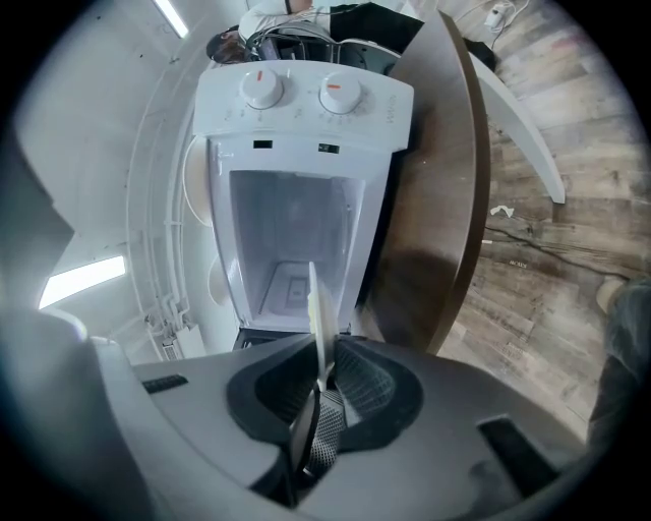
the spot at pixel (249, 139) depth - 14 centimetres.
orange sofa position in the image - No orange sofa in view.
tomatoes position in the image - Tomatoes not found.
pixel of the microwave - (305, 122)
nearer item, the spot at pixel (289, 170) vs the spot at pixel (424, 323) - The spot at pixel (424, 323).
